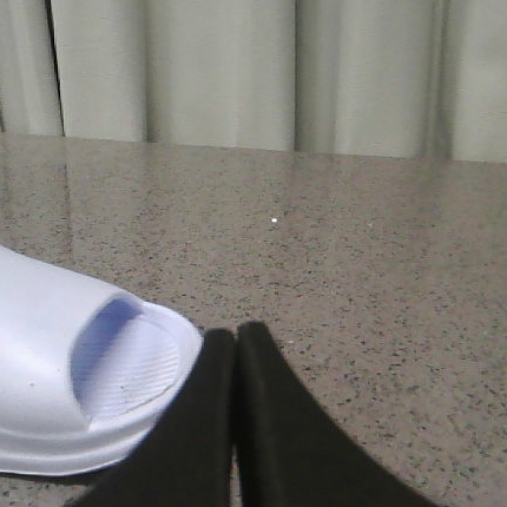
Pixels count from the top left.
<question>How far left or right should I steer the arm to line up with the slipper near x=11, y=354?</question>
<answer>Left 8.1 centimeters.</answer>
<question>Estimate depth: the slipper near x=11, y=354.</question>
<answer>Around 20.9 centimeters.</answer>
